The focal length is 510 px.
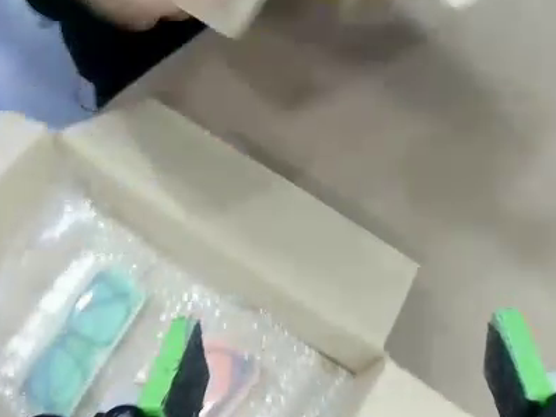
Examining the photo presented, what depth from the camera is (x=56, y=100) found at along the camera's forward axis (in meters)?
1.68

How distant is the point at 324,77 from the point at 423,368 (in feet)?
1.21

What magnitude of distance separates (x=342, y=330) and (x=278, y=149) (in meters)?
0.23

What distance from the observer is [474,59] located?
2.180 feet

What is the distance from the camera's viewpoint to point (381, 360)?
0.41 meters

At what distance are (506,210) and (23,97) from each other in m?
1.71

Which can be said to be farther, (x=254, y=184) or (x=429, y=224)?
(x=429, y=224)

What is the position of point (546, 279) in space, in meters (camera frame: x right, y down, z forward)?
(0.300, 0.083, 0.511)

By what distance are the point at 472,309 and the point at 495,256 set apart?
7.1 centimetres

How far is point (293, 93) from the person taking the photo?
605mm

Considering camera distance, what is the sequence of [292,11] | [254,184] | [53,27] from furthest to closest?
[53,27] → [292,11] → [254,184]

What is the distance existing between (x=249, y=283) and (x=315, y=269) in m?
0.06

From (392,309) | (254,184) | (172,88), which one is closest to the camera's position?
(392,309)

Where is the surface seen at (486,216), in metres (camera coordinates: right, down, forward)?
(0.237, 0.010, 0.545)

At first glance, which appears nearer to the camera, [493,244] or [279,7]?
[493,244]

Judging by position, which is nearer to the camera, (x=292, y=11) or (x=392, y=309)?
(x=392, y=309)

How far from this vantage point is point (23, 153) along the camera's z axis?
1.429ft

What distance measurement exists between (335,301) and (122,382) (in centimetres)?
21.4

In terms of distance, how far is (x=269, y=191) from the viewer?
1.481 feet

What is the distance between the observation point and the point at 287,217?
443 millimetres

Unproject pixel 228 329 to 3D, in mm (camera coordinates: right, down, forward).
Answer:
(-48, 115, 473)

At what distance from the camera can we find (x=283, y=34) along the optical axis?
2.122 feet

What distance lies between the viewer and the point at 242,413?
43.8cm
